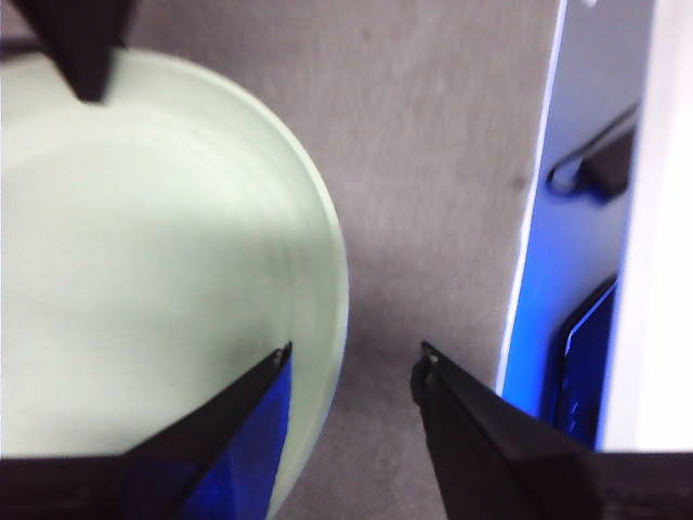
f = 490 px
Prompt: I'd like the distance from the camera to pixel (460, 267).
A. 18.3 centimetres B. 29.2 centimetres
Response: B. 29.2 centimetres

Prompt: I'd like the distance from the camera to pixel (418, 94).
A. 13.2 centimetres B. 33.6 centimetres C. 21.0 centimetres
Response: B. 33.6 centimetres

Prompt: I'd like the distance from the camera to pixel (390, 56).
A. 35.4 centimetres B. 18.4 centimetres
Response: A. 35.4 centimetres

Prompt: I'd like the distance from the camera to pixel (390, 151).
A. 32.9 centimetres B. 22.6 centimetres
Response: A. 32.9 centimetres

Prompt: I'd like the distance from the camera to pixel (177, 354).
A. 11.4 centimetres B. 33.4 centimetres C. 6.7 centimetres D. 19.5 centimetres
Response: D. 19.5 centimetres

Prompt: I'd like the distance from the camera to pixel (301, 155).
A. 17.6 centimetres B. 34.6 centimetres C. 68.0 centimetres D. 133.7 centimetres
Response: A. 17.6 centimetres

